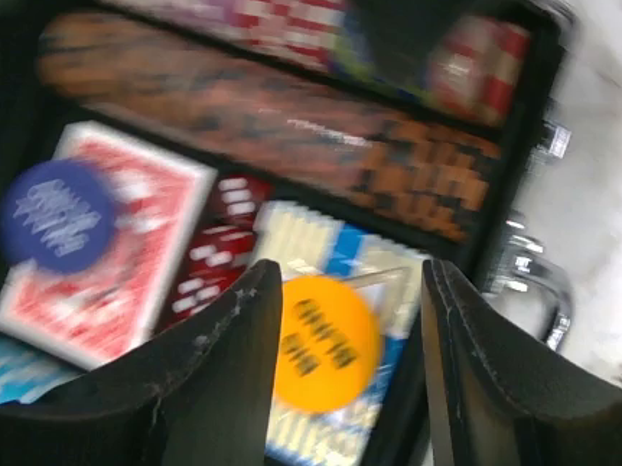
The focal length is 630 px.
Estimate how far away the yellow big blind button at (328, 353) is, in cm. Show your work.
True size ≈ 4.7 cm
Opposite edges: (323, 412), (336, 279)
Size in the image = √((336 - 323)² + (412 - 279)²) = 134 px
Distance from the camera = focal length · true size / size in the image = 630 · 4.7 / 134 = 22.1 cm
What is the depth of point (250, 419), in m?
0.11
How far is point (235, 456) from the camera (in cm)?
9.6
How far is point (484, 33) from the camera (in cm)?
22.1
